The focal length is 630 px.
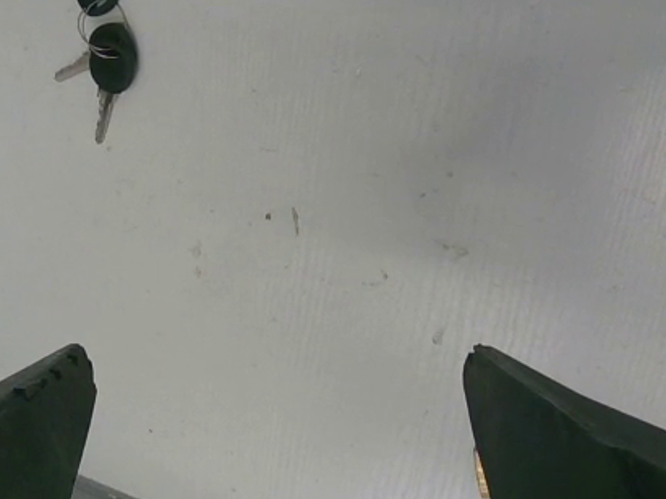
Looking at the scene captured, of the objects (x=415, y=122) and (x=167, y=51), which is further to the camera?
(x=167, y=51)

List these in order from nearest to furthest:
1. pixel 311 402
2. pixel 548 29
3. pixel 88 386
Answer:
pixel 88 386 → pixel 548 29 → pixel 311 402

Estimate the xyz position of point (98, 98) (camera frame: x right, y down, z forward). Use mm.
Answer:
(-139, -89, 367)

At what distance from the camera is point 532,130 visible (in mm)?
295

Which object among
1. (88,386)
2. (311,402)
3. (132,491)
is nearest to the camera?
(88,386)

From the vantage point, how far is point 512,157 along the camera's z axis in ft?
0.986

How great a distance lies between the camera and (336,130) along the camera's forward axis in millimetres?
325

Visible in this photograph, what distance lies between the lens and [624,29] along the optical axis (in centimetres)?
27.3

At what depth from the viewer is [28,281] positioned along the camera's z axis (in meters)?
0.424

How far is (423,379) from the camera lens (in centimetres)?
34.4

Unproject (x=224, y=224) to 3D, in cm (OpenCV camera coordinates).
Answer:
(-6.3, -1.4, 36.0)

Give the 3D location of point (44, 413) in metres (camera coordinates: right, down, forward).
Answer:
(-0.054, 0.031, 0.112)

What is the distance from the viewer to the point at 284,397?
37.7 centimetres

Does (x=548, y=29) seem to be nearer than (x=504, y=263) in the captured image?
Yes

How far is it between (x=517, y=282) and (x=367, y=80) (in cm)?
12.3

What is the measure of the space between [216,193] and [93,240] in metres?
0.099

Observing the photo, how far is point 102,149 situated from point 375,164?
16.9 centimetres

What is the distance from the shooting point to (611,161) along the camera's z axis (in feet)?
0.943

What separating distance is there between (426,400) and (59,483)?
25.3 cm

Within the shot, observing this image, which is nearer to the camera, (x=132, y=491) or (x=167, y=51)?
(x=167, y=51)

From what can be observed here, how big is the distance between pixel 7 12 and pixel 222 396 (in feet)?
0.884

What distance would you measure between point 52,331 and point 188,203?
15.6cm

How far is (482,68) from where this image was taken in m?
0.295
